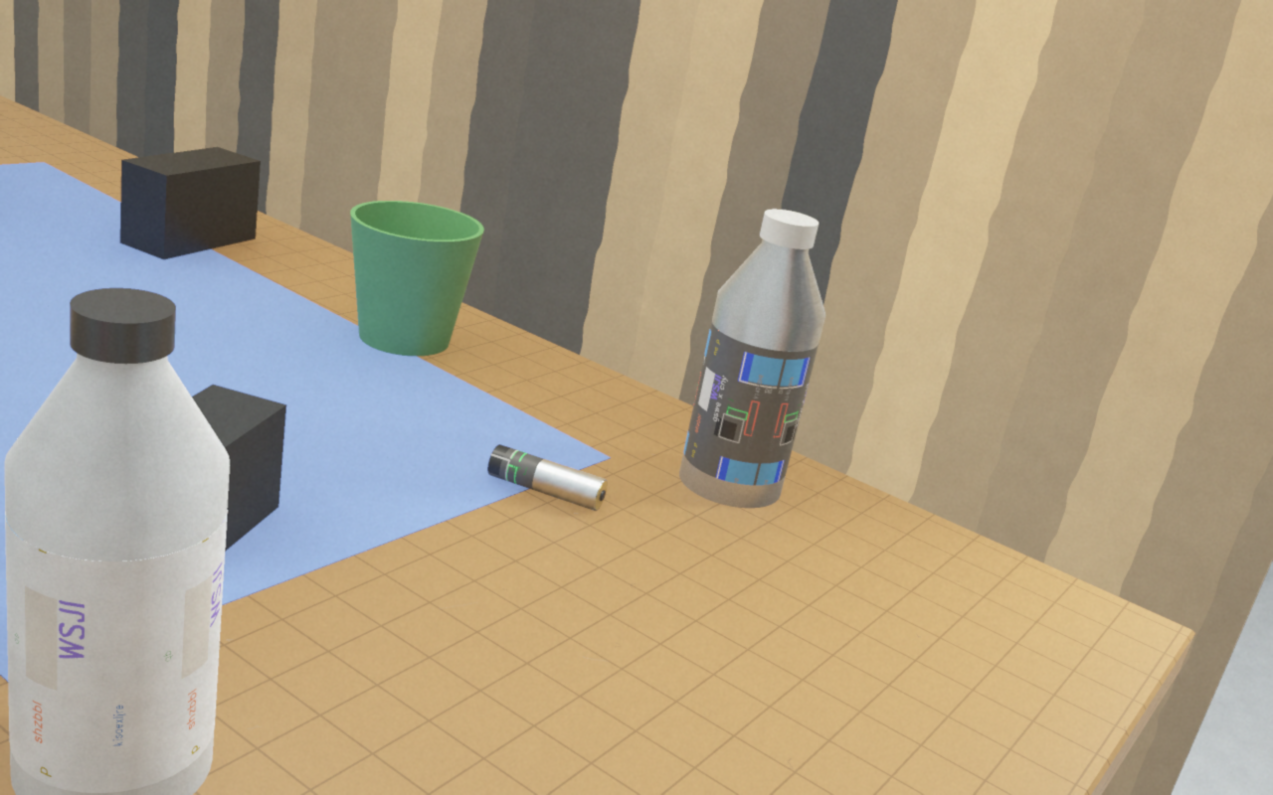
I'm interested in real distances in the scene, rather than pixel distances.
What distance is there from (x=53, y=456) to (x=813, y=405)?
0.775 meters

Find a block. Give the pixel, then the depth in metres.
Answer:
(188, 201), 0.920 metres

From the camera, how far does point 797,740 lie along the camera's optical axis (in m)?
0.527

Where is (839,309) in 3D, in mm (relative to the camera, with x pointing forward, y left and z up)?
(1039, -169, 73)

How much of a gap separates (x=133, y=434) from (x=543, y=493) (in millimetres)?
329

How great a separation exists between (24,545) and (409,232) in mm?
515

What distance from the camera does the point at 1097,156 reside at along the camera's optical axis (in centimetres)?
89.2

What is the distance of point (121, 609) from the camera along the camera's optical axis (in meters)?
0.385

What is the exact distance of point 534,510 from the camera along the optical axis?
0.671 metres

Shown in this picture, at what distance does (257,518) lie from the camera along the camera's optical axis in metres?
0.604

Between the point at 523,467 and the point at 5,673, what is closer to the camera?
the point at 5,673

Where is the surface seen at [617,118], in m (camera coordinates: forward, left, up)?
(1.130, 0.018, 0.253)

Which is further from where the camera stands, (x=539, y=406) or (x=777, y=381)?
(x=539, y=406)

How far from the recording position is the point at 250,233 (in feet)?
3.249

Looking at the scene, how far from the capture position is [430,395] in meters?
0.783

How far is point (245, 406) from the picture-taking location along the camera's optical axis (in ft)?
1.947

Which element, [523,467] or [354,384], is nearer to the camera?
[523,467]

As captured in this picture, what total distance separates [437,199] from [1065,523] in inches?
27.31

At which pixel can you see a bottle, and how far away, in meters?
[114, 565], 0.378 meters
